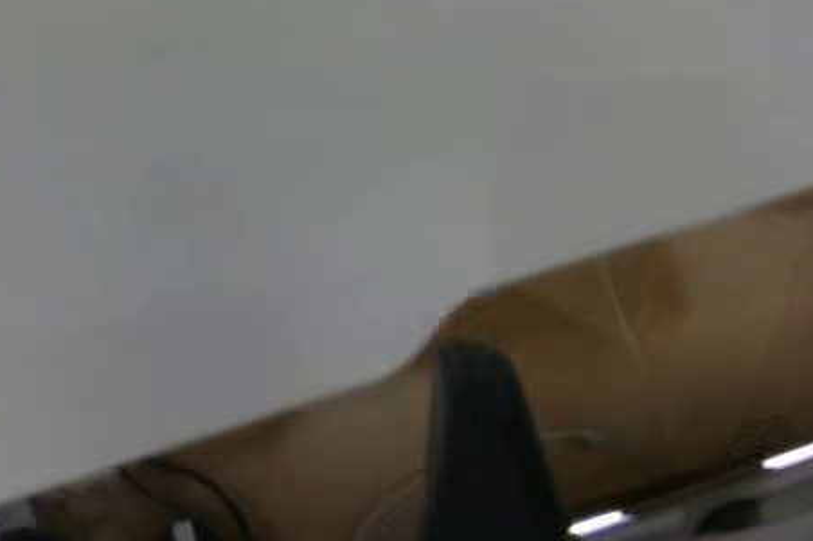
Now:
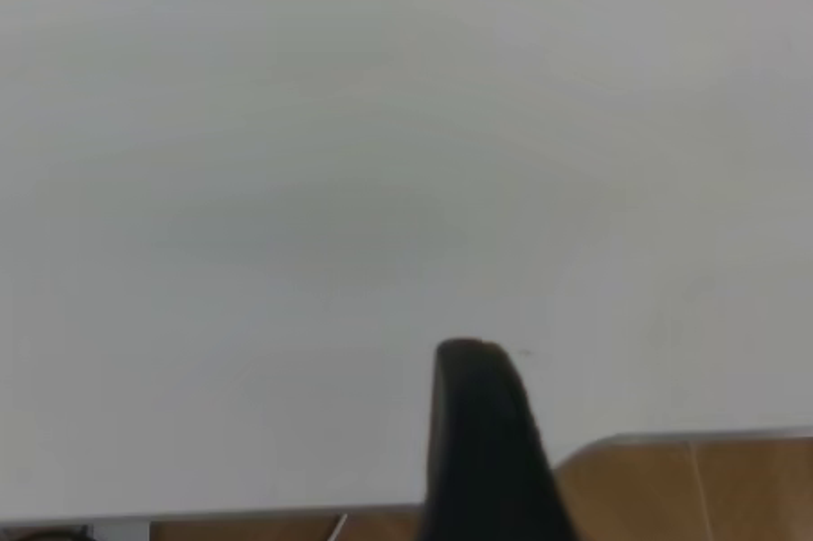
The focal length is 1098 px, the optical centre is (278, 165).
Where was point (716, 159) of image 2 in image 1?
[522, 7]
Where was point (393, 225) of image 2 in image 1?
[243, 149]
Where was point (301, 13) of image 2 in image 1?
out of view
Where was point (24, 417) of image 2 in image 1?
out of view
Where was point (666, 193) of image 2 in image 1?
[483, 52]
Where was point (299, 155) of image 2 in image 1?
[137, 102]
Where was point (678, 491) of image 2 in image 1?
hidden
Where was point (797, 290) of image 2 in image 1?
[613, 116]
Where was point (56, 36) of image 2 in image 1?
out of view
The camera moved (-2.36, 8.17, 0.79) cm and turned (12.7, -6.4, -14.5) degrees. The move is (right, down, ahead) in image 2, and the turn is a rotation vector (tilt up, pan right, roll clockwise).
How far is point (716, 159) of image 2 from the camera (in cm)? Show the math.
Match in image 1: (522, 7)
Lens distortion: small
Without the rotation = (522, 7) rotated by (-12.7, 6.4, 14.5) degrees = (655, 332)
Shift in y = 332 - 159 = 173 px
Pixels from centre = 332 - 165 = 167 px
Depth = (focal length * move down - pixels from centre * move ahead) / shift = (1098 * 8.17 - 167 * 0.79) / 173 = (8970.66 - 131.93) / 173 = 8838.73 / 173 = 51.1 cm
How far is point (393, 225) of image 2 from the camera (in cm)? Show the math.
Match in image 1: (243, 149)
Lens distortion: small
Without the rotation = (243, 149) rotated by (-12.7, 6.4, 14.5) degrees = (340, 401)
Shift in y = 401 - 225 = 176 px
Pixels from centre = 401 - 165 = 236 px
Depth = (focal length * move down - pixels from centre * move ahead) / shift = (1098 * 8.17 - 236 * 0.79) / 176 = (8970.66 - 186.44) / 176 = 8784.22 / 176 = 49.9 cm
